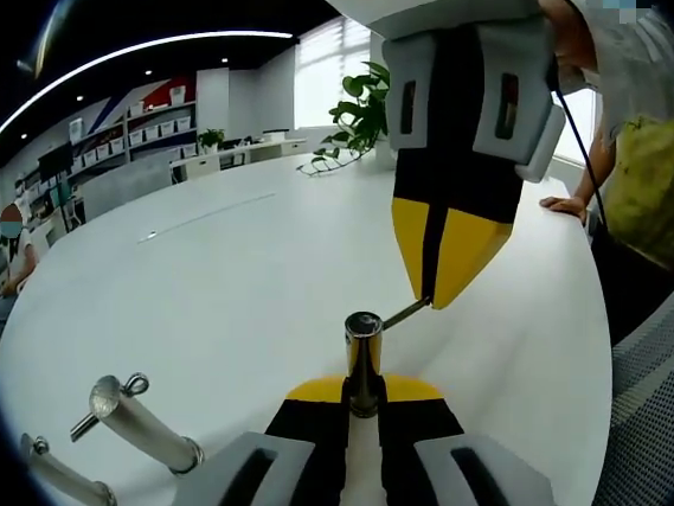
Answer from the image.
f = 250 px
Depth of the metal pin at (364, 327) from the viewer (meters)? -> Around 0.089 meters
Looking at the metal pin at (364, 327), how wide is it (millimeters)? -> Around 12 millimeters
